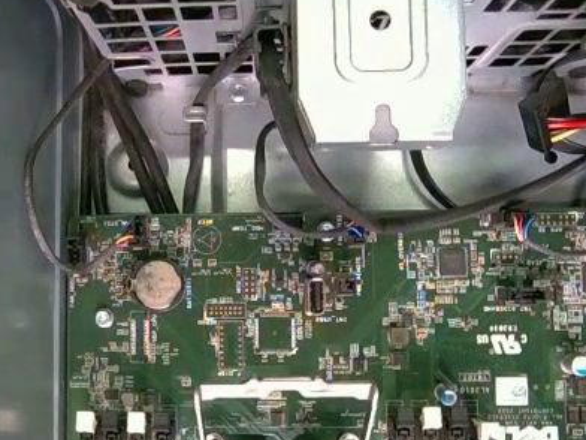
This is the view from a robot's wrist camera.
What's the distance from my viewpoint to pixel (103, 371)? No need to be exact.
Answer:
0.24 m
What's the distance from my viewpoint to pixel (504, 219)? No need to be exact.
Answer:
0.24 m
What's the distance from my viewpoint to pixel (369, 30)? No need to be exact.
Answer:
0.18 m
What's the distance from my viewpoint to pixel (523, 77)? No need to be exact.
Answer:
0.28 m
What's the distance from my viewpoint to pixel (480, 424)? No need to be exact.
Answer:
0.23 m
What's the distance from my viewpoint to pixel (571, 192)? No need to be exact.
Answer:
0.27 m
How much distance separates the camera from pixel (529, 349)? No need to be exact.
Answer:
0.25 m
